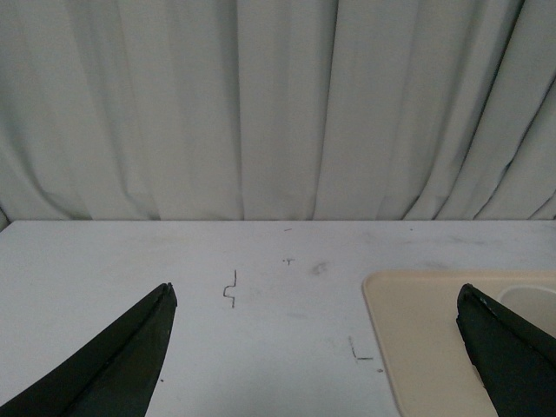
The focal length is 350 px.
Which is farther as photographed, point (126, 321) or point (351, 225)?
point (351, 225)

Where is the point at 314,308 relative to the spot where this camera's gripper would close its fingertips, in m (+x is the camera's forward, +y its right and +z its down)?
(0.328, 0.036, 0.097)

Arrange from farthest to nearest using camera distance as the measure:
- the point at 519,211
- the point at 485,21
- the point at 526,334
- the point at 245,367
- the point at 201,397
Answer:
the point at 519,211 → the point at 485,21 → the point at 245,367 → the point at 201,397 → the point at 526,334

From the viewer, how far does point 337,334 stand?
0.40 metres

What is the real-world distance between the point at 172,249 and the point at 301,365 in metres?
0.27

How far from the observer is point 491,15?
41.1cm

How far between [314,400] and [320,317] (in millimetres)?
107

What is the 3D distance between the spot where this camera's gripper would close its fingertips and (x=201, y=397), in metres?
0.29

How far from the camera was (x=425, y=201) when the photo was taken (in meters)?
0.58

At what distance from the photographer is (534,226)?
1.982ft

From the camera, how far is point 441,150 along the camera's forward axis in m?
0.51

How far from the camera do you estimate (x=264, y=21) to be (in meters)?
0.40

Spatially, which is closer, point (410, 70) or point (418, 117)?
point (410, 70)

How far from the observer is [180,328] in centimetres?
40.1

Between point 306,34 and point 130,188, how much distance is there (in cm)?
35.0

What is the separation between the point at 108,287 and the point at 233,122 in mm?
280

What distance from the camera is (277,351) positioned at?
0.38 m

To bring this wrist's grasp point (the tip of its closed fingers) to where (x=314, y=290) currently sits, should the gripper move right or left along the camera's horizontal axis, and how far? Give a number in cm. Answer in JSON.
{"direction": "right", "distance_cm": 3.9}

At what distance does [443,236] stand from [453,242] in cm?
1.9

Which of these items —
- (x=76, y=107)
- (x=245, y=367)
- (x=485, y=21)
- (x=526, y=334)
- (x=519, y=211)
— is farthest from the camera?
(x=519, y=211)

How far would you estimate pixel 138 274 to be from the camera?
48.4cm

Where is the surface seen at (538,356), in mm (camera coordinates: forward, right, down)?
(72, 55, 30)

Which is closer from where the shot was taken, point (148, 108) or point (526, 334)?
point (526, 334)

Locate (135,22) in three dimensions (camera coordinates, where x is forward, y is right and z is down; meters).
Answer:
(0.402, -0.166, -0.224)

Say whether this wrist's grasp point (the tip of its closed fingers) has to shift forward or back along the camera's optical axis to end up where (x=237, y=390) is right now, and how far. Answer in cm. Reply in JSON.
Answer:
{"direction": "forward", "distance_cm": 23.4}

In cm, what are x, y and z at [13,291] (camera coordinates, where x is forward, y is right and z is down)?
(45.4, -34.9, 10.3)

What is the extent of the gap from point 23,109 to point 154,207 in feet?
0.73
